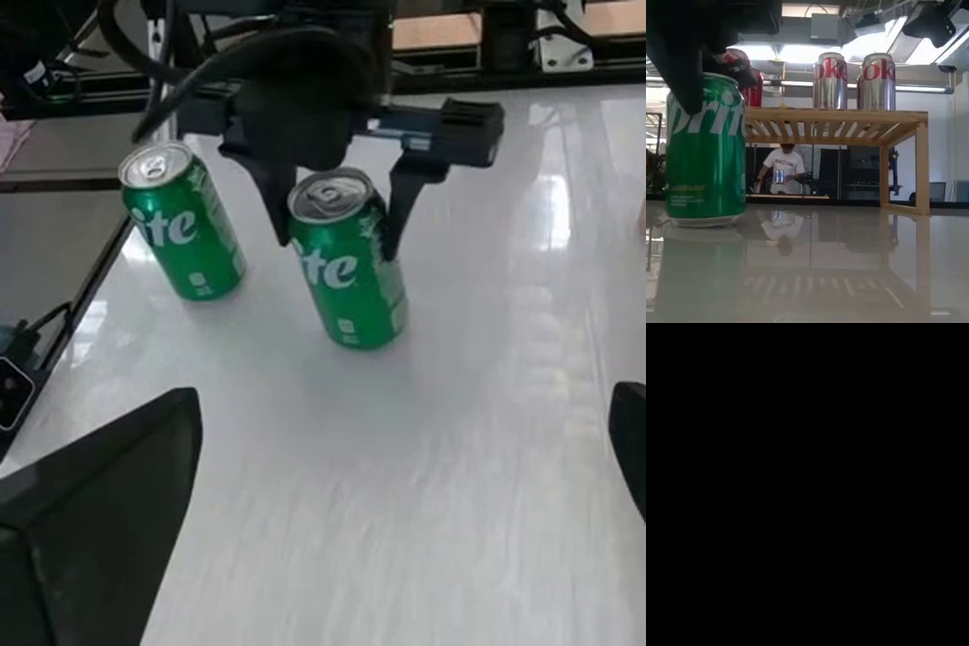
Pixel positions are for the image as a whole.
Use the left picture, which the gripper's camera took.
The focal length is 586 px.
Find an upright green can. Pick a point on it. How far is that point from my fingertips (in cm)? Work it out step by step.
Where the fingertips would meet: at (402, 422), depth ≈ 10.9 cm
Upright green can: at (350, 255), depth ≈ 36.2 cm
Forward = object depth − fingertip depth = 36.2 − 10.9 = 25.3 cm
Right of the fingertips ≈ -0.7 cm
Down from the fingertips ≈ -6.0 cm
Distance = √(forward² + right² + down²) = √(25.3² + (-0.7)² + (-6.0)²) = 26.0 cm
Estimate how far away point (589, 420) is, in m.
0.38
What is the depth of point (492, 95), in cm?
64.7
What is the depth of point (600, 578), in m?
0.32
